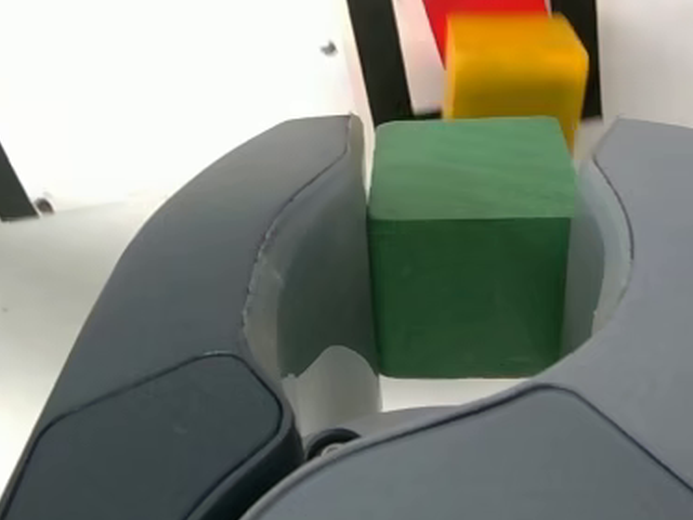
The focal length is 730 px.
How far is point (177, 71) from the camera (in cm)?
30.9
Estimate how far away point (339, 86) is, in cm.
30.9
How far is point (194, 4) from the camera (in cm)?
29.4
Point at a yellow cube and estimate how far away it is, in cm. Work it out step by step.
Pixel: (521, 64)
Edge pixels: (448, 74), (584, 83)
Size in pixels = √((584 - 448)² + (83 - 74)²) = 136 px
Physical size ≈ 4.0 cm
Distance from the camera = focal length × physical size / size in pixels = 730 × 4.0 / 136 = 21.5 cm
